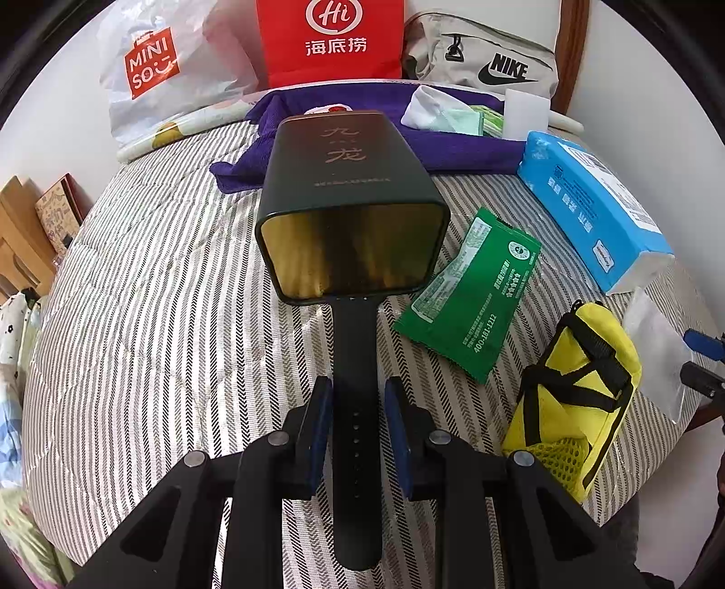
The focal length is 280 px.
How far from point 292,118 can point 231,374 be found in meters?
0.167

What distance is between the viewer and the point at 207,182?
21.9 cm

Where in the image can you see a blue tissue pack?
(589, 209)

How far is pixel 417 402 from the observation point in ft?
0.401

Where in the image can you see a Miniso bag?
(150, 68)

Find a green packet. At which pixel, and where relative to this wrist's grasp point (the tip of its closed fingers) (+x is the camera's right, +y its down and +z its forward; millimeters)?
(476, 295), offset (68, -46, 18)

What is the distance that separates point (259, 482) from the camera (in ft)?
0.191

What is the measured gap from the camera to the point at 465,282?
15.2 cm

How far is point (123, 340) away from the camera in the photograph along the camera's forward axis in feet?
0.444

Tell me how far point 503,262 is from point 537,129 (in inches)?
8.19

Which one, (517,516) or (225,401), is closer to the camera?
(517,516)

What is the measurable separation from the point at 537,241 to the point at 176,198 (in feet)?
1.048

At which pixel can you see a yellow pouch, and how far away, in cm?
(576, 394), 10.0 cm

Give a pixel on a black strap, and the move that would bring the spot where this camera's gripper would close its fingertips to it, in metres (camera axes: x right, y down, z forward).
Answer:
(356, 362), offset (0.000, -0.012, -0.002)

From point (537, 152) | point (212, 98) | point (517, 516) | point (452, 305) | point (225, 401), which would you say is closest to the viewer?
point (517, 516)

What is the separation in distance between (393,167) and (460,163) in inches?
5.45

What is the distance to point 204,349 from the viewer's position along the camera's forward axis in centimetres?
13.5

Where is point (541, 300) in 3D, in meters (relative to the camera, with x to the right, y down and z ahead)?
(0.118, -0.009, 0.151)

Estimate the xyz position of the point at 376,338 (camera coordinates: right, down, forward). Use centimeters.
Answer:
(0.9, 1.2, 13.5)

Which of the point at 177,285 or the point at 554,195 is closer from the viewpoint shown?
the point at 177,285

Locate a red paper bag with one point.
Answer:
(330,41)

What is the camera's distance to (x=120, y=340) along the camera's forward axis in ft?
0.444

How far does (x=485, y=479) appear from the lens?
0.064 m
